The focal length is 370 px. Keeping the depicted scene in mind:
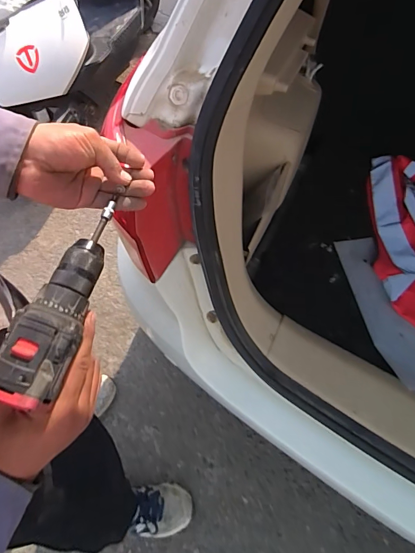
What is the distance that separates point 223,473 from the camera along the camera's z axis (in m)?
1.212

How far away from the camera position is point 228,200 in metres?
0.544

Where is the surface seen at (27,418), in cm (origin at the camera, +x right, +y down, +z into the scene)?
(-15.1, 11.0, 34.0)

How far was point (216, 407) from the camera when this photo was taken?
1302 mm

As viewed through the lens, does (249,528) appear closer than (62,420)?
No

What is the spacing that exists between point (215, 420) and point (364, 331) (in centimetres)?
67.0

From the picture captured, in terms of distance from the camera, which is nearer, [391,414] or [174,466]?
[391,414]

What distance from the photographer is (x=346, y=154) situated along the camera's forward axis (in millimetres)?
930

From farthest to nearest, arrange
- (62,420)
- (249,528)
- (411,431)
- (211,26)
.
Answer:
1. (249,528)
2. (411,431)
3. (211,26)
4. (62,420)

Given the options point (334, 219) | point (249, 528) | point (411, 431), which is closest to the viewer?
point (411, 431)

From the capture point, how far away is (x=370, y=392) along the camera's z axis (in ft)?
2.273

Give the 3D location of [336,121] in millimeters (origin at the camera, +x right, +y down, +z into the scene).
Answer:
(331, -409, 886)

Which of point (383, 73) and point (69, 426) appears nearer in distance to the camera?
point (69, 426)

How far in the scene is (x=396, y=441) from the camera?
2.211ft

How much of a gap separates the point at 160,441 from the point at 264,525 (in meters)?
0.349

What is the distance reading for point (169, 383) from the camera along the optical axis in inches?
52.06

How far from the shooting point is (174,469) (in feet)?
3.943

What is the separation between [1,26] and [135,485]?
1.400 metres

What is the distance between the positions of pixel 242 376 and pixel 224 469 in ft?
1.984

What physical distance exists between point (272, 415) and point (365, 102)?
27.46 inches

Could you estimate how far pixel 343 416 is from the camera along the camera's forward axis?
0.689 m

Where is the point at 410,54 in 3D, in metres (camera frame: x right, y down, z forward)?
(0.393, -0.434, 0.641)

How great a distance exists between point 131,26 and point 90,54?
0.348 meters
